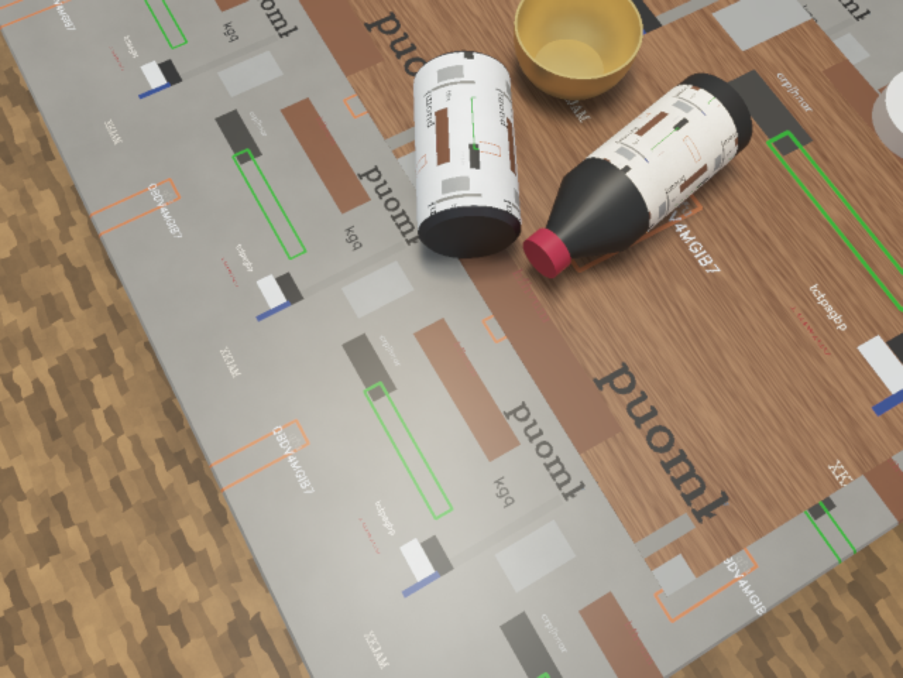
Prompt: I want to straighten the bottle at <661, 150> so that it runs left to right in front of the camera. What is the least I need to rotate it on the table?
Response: 42°

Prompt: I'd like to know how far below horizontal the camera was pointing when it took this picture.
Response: 70°

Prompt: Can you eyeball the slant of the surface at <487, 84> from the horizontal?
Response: 26°

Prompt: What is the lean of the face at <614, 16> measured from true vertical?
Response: 14°

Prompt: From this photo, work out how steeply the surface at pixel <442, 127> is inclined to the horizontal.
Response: 29°

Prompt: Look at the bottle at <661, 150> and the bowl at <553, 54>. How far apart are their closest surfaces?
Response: 1.2 in

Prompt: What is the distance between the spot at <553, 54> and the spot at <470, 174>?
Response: 6.7 in

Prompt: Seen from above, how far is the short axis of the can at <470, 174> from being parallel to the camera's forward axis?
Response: 88°

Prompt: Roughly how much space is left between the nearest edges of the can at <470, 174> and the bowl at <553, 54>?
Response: 0.7 in

